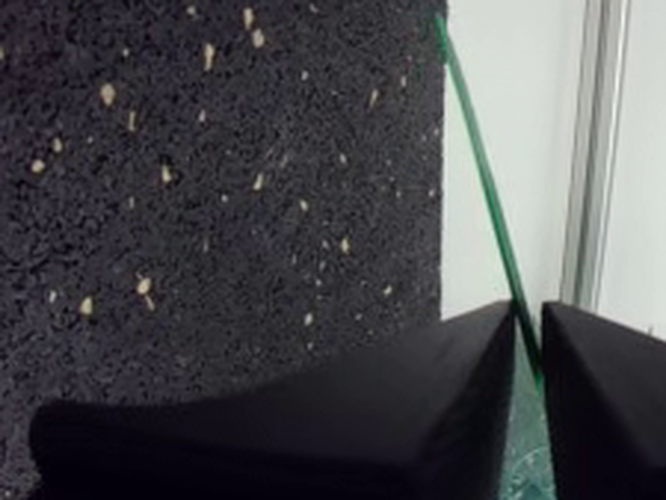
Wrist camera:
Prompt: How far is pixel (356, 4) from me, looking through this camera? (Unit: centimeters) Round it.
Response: 25 centimeters

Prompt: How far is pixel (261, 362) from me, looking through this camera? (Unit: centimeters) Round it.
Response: 26 centimeters

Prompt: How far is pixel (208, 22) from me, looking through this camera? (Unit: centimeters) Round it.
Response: 19 centimeters

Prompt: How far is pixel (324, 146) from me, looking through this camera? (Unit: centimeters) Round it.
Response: 26 centimeters

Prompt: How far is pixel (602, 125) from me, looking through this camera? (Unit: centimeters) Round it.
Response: 64 centimeters

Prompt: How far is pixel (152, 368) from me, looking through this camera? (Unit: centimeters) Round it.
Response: 21 centimeters

